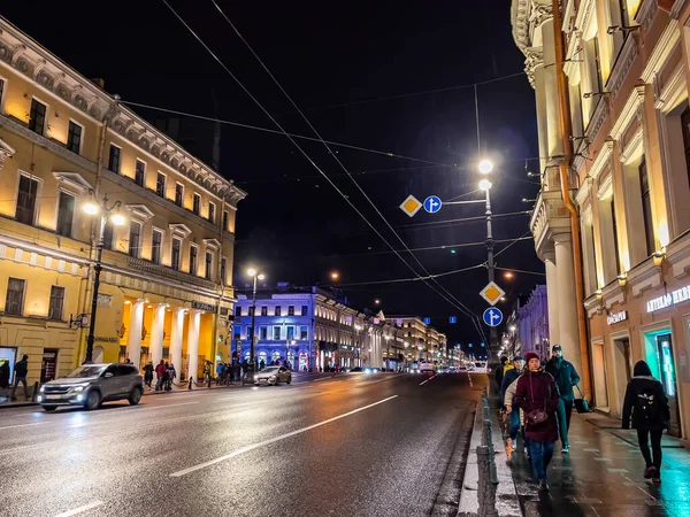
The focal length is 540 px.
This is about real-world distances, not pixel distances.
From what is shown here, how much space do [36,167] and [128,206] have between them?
699cm

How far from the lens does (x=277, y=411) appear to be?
54.3 feet

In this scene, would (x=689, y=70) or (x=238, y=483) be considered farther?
(x=689, y=70)

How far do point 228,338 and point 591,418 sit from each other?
3439cm

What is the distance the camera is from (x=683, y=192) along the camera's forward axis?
10133 millimetres

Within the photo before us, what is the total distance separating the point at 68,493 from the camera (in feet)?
21.1

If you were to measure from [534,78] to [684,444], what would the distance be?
1927cm

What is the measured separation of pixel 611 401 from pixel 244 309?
64949 mm

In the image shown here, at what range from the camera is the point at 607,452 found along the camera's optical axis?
9.62 m

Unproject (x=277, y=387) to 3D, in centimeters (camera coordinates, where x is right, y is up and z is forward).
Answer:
(-409, -786, 3312)

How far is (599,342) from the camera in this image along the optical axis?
1702 cm

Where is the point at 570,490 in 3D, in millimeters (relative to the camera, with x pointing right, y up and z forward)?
(2796, -2867, 6742)

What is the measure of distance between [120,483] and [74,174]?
2459 cm

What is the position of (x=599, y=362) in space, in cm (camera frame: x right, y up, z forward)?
(814, -332, 1741)

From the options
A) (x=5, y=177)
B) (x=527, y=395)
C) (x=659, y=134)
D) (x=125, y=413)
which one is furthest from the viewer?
(x=5, y=177)

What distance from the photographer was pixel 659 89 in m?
10.5

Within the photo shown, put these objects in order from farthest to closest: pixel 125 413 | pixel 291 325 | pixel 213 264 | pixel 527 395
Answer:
pixel 291 325, pixel 213 264, pixel 125 413, pixel 527 395

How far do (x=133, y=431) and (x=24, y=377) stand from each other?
527 inches

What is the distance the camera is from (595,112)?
51.2ft

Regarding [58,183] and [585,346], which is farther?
[58,183]

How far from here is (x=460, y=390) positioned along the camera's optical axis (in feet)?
96.6

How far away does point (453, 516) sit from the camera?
19.3ft

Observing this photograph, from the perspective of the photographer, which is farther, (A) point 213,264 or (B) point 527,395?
(A) point 213,264
